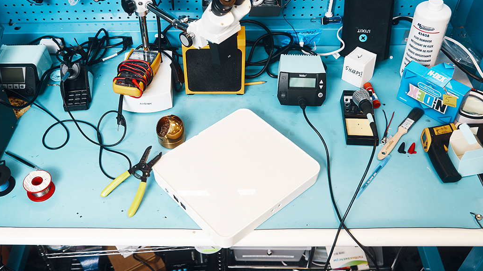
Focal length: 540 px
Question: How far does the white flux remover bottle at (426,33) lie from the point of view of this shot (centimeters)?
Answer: 132.7 cm.

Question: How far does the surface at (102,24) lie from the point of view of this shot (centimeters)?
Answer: 160.3 cm.

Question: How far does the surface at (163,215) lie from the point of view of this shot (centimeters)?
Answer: 119.8 cm.

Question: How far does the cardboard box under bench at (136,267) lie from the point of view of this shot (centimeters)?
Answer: 165.3 cm.

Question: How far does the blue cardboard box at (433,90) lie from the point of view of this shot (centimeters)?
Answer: 131.1 cm.

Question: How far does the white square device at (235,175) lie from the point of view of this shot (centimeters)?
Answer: 120.4 cm.

